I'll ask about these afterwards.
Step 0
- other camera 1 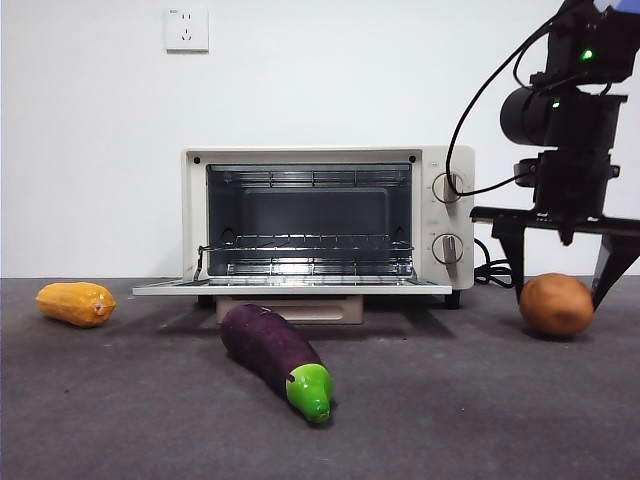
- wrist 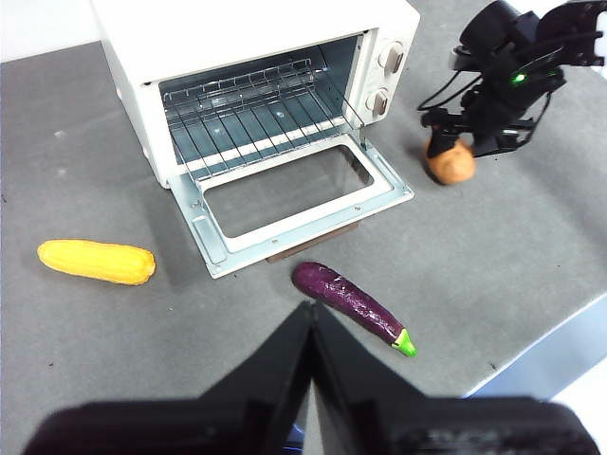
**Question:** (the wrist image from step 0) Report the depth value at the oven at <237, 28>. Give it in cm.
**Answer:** approx. 48.0cm

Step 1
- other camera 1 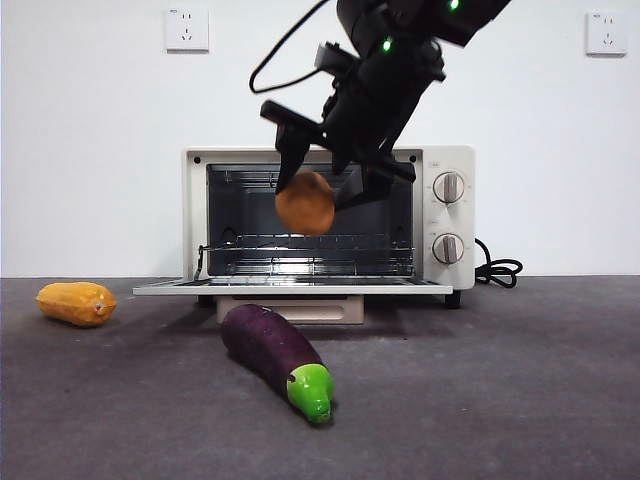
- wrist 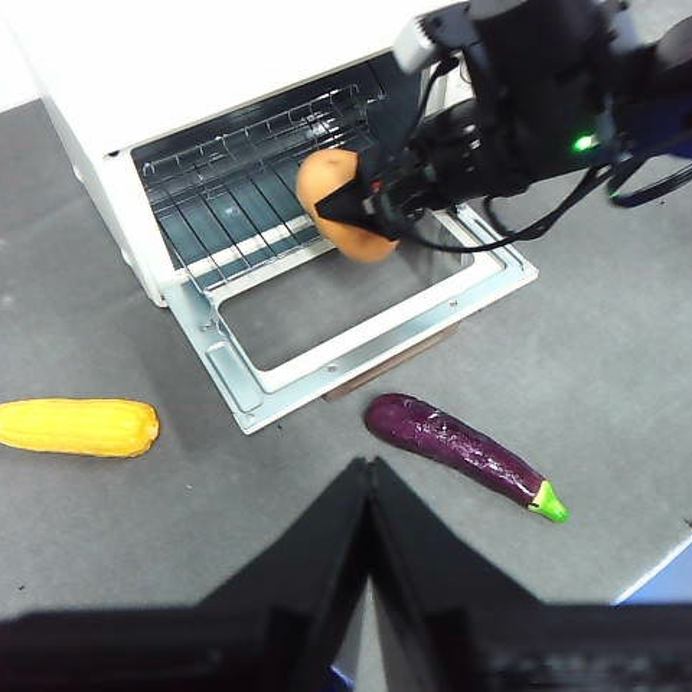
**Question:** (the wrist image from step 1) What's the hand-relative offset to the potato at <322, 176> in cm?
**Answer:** 3.5cm left, then 1.9cm up, then 40.4cm forward

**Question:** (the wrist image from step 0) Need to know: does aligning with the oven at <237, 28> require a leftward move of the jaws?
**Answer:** yes

